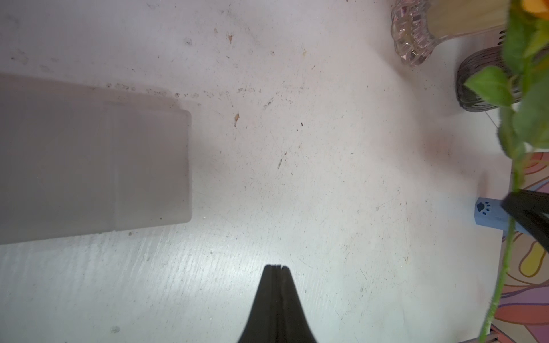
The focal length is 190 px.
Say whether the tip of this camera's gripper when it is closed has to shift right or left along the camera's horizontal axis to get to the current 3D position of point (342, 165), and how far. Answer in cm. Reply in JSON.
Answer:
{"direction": "right", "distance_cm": 7.8}

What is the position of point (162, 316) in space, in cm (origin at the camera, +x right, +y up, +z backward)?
(-8.5, -10.4, -14.4)

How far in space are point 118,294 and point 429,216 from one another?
1.370 ft

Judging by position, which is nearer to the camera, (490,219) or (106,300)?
(106,300)

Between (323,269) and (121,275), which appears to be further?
(323,269)

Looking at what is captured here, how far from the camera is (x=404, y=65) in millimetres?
276

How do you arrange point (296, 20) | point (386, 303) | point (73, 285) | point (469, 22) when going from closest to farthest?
point (73, 285) < point (296, 20) < point (469, 22) < point (386, 303)

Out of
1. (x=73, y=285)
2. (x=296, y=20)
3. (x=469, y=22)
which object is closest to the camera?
(x=73, y=285)

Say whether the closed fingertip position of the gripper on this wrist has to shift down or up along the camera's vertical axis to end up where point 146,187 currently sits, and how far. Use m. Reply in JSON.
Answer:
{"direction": "up", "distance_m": 0.040}

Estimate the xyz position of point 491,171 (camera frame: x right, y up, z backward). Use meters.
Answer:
(0.520, -0.006, -0.460)

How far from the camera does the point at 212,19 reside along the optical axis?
152 mm

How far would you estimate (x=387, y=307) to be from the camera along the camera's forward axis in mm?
280

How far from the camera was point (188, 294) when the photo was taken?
0.498 feet

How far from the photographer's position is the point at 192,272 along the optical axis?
0.153m

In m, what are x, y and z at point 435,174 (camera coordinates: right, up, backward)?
(0.276, -0.009, -0.331)

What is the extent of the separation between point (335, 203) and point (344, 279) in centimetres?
9.0

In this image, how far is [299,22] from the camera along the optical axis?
0.190 metres

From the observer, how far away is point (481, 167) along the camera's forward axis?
0.430 metres

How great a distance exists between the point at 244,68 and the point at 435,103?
0.335m

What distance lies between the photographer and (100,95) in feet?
0.401

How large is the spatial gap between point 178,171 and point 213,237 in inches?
2.55

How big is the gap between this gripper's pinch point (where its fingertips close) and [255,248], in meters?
0.086

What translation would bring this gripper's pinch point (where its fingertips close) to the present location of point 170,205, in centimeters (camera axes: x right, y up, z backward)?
(-6.7, 2.9, -2.6)

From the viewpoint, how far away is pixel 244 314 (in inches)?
6.88

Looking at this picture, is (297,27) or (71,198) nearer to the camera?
(71,198)

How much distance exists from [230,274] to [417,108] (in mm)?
335

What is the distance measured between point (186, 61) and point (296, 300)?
0.526 ft
